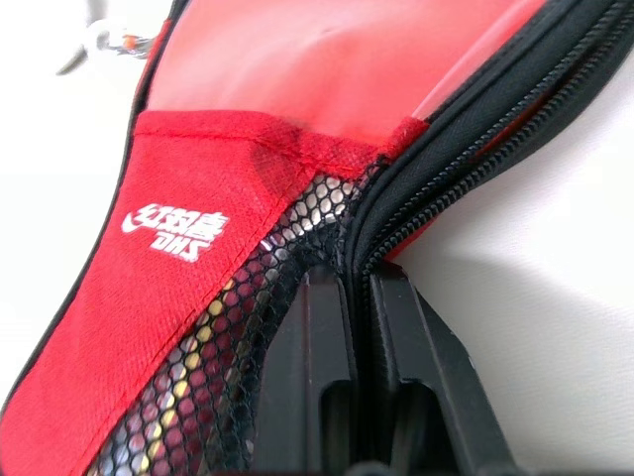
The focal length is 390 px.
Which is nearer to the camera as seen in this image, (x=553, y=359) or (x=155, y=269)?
(x=553, y=359)

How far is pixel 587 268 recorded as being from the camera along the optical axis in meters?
0.086

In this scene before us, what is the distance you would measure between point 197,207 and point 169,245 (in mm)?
13

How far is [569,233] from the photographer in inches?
3.50

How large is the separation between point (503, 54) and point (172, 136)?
0.332ft

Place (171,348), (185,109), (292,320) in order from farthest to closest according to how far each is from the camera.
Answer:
1. (185,109)
2. (171,348)
3. (292,320)

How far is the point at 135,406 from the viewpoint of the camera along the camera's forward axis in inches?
3.78

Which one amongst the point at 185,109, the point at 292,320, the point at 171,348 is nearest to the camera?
the point at 292,320

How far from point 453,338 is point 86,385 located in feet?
0.315

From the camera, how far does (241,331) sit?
9.4 centimetres

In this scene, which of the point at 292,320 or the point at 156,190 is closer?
the point at 292,320

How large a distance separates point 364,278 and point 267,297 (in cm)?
2.5

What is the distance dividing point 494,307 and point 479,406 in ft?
0.124

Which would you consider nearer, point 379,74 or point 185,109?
point 379,74

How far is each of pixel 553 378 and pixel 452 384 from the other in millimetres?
39

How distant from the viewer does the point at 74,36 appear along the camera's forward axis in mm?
216

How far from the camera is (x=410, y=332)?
0.067 metres

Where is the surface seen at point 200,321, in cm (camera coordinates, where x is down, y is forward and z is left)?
(2.1, 9.7, 2.8)

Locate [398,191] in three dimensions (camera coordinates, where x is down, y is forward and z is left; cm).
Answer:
(-1.0, 8.5, -1.9)

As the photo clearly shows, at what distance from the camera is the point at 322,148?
0.341ft

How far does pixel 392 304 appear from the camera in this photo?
2.81 inches

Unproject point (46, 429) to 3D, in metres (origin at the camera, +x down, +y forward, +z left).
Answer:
(0.053, 0.106, 0.073)

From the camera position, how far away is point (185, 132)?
0.423ft
